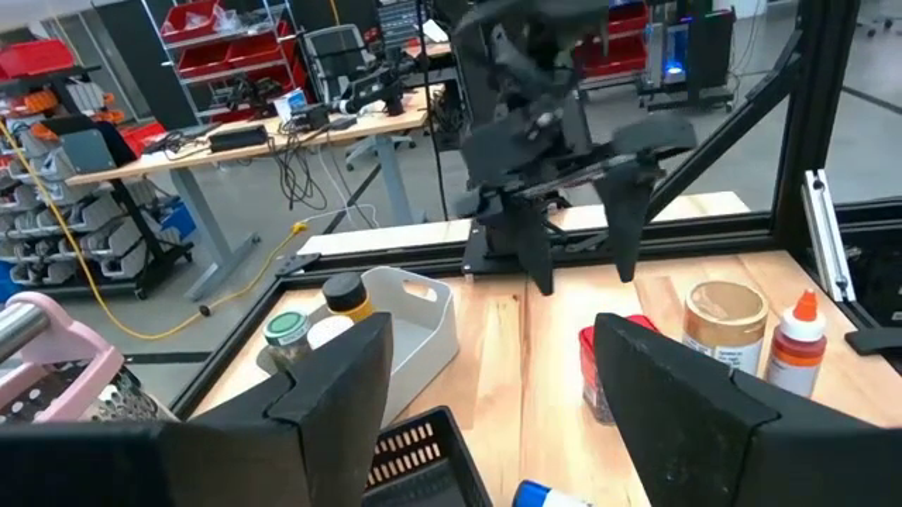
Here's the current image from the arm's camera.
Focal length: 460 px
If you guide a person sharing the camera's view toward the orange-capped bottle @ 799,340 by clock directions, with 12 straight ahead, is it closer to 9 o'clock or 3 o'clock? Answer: 3 o'clock
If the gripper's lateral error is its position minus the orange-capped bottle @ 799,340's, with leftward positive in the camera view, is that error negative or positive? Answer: positive
